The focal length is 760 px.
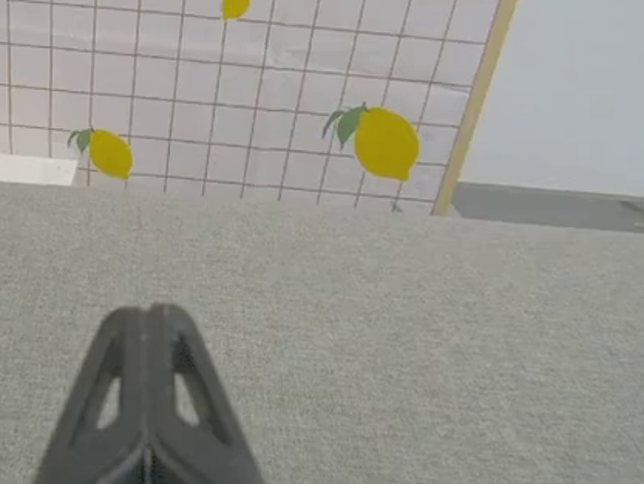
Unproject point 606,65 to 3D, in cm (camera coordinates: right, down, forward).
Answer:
(38.2, -24.5, 120.4)

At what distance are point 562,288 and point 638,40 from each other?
0.88 metres

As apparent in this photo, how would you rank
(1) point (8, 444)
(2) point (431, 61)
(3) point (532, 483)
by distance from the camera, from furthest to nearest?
(2) point (431, 61) > (3) point (532, 483) > (1) point (8, 444)

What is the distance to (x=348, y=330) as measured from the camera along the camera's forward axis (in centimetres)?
34.9

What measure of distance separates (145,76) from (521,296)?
0.62 metres

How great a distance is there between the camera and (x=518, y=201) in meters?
1.30

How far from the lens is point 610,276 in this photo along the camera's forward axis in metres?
0.44

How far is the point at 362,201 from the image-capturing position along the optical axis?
1022 mm

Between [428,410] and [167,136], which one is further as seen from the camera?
[167,136]

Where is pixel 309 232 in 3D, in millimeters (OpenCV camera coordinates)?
(-8, -6, 428)

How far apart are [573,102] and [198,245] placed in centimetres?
95.0

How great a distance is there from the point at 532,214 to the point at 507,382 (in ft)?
3.29

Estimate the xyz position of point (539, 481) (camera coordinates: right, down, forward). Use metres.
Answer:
(0.073, 0.083, 0.288)

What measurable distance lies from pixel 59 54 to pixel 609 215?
0.90 metres

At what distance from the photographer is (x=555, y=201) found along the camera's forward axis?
1.31 meters

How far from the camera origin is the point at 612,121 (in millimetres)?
1251

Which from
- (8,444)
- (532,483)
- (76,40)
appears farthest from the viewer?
(76,40)

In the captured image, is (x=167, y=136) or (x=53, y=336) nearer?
(x=53, y=336)

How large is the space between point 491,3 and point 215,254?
0.65 meters

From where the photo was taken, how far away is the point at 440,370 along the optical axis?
334 millimetres

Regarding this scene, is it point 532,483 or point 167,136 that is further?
point 167,136

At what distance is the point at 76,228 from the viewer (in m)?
0.38

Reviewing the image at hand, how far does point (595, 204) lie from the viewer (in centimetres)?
132.7
